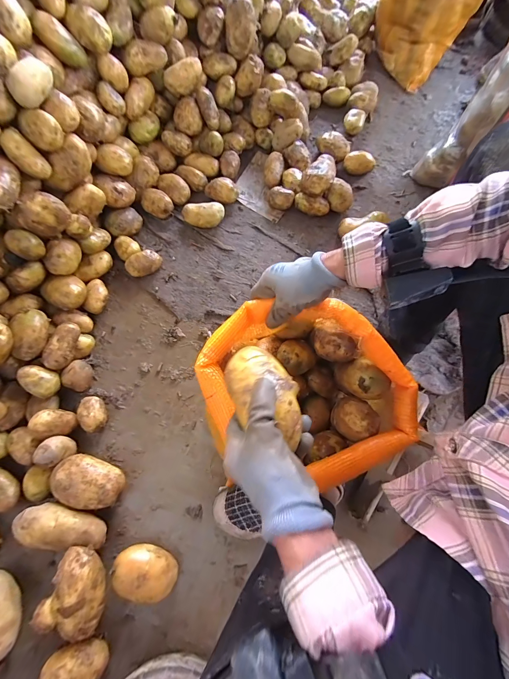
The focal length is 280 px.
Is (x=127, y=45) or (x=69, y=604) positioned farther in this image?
(x=127, y=45)

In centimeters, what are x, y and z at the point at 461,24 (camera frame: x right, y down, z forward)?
(62.2, -94.6, 84.7)

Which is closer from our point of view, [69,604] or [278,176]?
[69,604]

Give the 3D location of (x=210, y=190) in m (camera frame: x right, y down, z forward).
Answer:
(-0.119, -0.400, 0.755)

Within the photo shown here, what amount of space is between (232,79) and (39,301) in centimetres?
73.0

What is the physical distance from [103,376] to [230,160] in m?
0.65

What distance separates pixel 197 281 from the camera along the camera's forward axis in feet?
2.31

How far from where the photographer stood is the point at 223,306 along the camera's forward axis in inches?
26.87

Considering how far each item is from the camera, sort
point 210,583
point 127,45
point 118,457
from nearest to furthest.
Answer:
point 210,583, point 118,457, point 127,45

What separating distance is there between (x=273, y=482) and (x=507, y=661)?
22.9 centimetres

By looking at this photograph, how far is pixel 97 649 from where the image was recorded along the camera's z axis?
445 mm

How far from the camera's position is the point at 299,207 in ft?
2.49

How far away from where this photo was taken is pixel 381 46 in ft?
2.93

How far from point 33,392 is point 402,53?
4.501 feet

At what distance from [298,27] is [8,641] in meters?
1.46

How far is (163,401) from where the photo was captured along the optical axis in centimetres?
61.4

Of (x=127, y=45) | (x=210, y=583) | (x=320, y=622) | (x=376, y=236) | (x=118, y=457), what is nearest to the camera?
(x=320, y=622)

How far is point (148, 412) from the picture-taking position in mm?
607

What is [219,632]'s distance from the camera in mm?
476

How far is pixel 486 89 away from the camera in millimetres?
621

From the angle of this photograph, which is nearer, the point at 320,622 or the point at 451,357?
the point at 320,622

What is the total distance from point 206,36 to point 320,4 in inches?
21.40

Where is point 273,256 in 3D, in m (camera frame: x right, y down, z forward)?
(0.049, -0.213, 0.726)
